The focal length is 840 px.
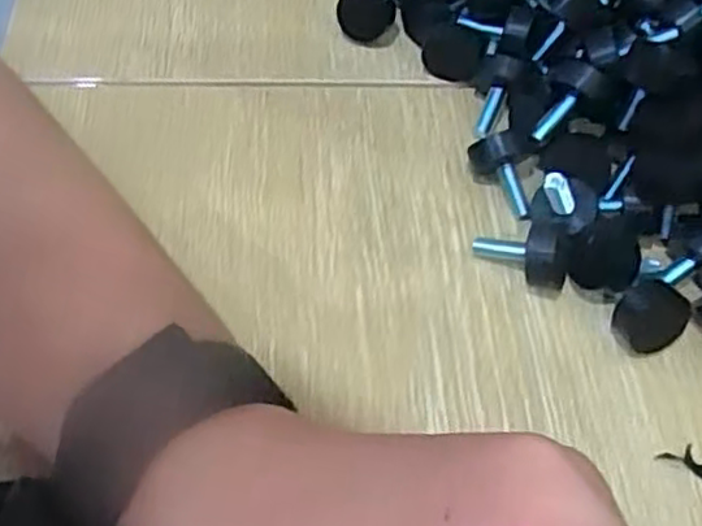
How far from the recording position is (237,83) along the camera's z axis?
1.192 feet

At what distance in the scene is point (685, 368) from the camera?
12.09 inches

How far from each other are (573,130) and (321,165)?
102 millimetres

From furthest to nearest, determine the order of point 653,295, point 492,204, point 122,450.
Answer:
point 492,204 → point 653,295 → point 122,450

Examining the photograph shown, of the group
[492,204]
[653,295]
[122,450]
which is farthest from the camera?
[492,204]

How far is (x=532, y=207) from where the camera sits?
33.3 cm

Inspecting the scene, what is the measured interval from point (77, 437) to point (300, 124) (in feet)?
0.621

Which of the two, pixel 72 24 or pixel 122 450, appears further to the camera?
pixel 72 24

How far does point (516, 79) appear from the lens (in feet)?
1.159

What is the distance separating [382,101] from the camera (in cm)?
36.6

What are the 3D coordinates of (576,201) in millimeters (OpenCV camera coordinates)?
(84, -24, 322)

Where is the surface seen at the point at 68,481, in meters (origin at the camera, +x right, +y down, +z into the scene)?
(-0.066, 0.050, 0.197)

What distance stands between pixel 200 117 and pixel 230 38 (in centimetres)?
5.0

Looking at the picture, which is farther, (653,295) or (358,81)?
(358,81)

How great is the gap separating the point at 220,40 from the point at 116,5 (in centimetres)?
5.4

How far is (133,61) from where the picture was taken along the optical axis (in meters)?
0.368

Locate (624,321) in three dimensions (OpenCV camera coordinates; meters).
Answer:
(0.096, 0.020, 0.307)

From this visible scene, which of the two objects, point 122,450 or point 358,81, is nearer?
point 122,450

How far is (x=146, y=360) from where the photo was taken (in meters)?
0.201

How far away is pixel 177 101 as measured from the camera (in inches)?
14.12

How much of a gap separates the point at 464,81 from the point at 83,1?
18.0 centimetres

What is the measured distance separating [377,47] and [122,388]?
0.233m

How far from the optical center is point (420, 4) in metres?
0.368
